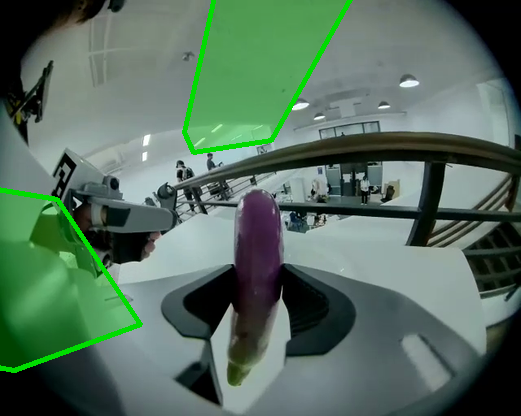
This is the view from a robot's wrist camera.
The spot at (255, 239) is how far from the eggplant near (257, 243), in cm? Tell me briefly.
0.3 cm
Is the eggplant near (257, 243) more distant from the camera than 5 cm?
yes
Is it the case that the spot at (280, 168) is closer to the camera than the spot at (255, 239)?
no
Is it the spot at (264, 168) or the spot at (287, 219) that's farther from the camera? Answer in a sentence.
It's the spot at (287, 219).
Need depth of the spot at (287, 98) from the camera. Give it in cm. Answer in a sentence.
Its depth is about 354.0 cm.
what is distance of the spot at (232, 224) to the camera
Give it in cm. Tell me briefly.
Approximately 55.4 cm.
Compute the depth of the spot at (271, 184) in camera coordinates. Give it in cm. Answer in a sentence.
It's about 470.6 cm away.
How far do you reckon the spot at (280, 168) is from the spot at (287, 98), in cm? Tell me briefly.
About 494.4 cm.
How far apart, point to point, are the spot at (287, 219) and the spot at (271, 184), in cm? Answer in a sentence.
That's roughly 204.0 cm.
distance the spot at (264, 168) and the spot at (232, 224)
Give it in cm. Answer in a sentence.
The distance is about 28.6 cm.
